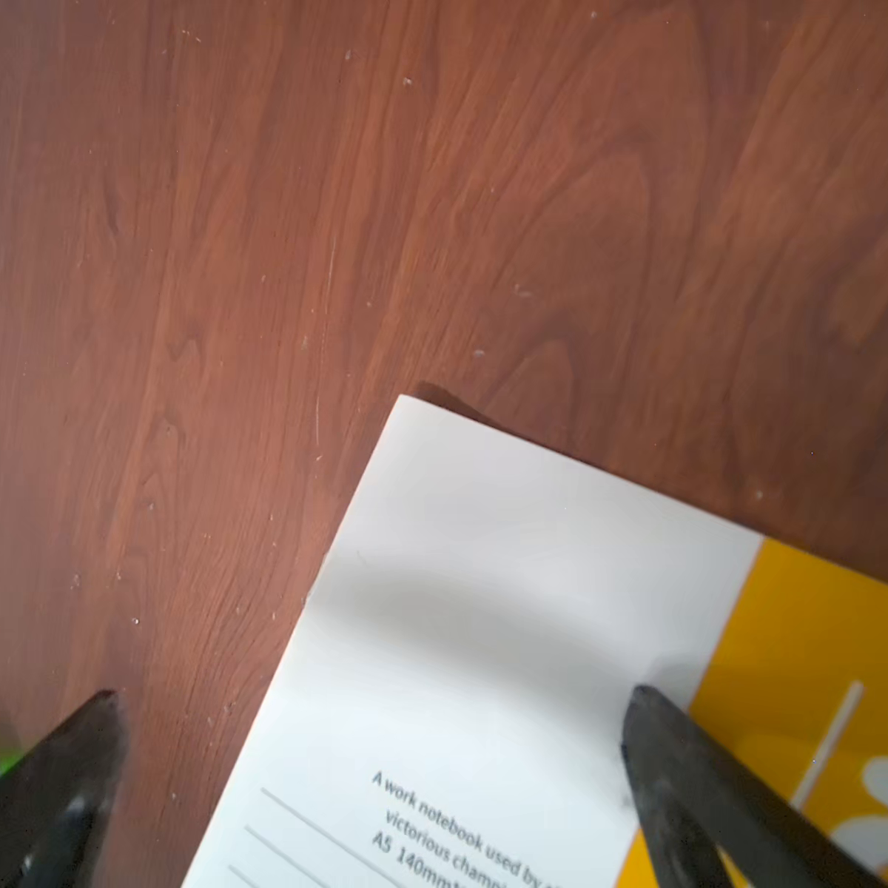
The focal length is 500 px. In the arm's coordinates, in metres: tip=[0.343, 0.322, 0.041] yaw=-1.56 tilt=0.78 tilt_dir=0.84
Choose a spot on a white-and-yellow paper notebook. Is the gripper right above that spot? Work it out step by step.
White-and-yellow paper notebook: at (498, 614)
Spot straight below the gripper: (454, 667)
Error right in the image ≈ 0.011 m
Error up in the image ≈ 0.014 m
Image right, in the arm's axes = (cos(yaw), sin(yaw)) = (cos(-1.56), sin(-1.56)) = (0.011, -1.000)
Image up, in the arm's axes = (-sin(yaw), cos(yaw)) = (1.000, 0.011)
Move = error right · image right + error up · image up = 0.011 · (0.011, -1.000) + 0.014 · (1.000, 0.011) = (0.014, -0.011) m
Goal = tip + move = (0.343, 0.322) + (0.014, -0.011) = (0.357, 0.311) m
Length of the move = √(0.014² + (-0.011)²) = 0.018 m
Lined up (within 0.02 m)? 0.018 < 0.02, so yes
